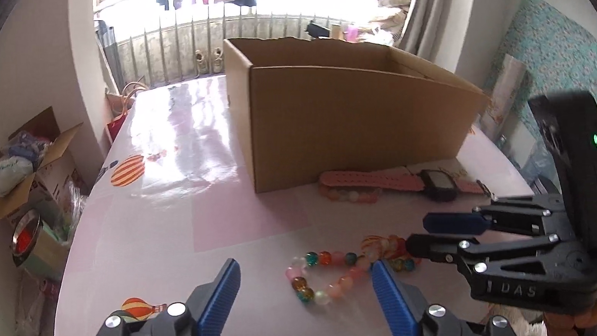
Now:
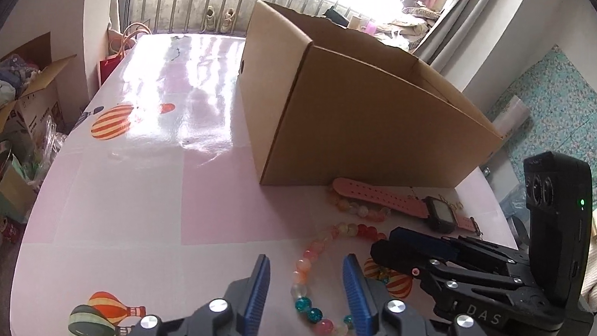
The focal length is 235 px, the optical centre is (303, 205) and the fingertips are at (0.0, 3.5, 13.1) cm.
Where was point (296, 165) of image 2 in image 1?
[280, 170]
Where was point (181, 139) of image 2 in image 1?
[187, 172]
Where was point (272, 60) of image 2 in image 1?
[238, 89]
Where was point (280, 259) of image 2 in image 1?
[278, 252]
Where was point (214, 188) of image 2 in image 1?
[218, 204]
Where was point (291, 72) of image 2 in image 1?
[246, 95]
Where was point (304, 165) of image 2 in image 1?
[287, 168]
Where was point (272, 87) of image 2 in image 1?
[243, 111]
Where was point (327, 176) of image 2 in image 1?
[314, 172]
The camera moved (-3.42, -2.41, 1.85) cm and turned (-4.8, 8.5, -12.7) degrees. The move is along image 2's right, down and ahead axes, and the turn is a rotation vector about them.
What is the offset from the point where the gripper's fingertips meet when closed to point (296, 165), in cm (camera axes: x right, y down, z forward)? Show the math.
Match in image 1: (280, 170)
Lens distortion: small
Without the rotation = (280, 170) rotated by (4.8, -8.5, 12.7) degrees = (255, 140)
Disparity in x = 255 − 296 = -41 px
Pixels from centre = 255 − 303 = -48 px
Depth = (focal length × move right − pixels from centre × move ahead) / disparity = (235 × (-3.42) − (-48) × 1.85) / (-41) = (-803.7 − (-88.8)) / (-41) = -714.9 / (-41) = 17.4 cm
Right of the camera = (x − centre x) × depth / focal length = (296 − 303) × 17.4 / 235 = -0.5 cm
Down from the camera = (y − centre y) × depth / focal length = (165 − 205) × 17.4 / 235 = -3.0 cm
From the fingertips = (right, down, depth) − fingertips = (-0.5, -3.0, 17.4) − (0.0, 3.5, 13.1) = (-0.5, -6.5, 4.3) cm
Between the fingers? no
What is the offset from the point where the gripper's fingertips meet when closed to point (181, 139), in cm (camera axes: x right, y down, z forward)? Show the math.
Match in image 1: (187, 172)
Lens distortion: too large to triangulate
Estimated depth ≈ 18.6 cm
Right of the camera ≈ -11.0 cm
Down from the camera ≈ -5.9 cm
From the fingertips = (right, down, depth) − fingertips = (-11.0, -5.9, 18.6) − (0.0, 3.5, 13.1) = (-11.0, -9.4, 5.5) cm
Between the fingers? no
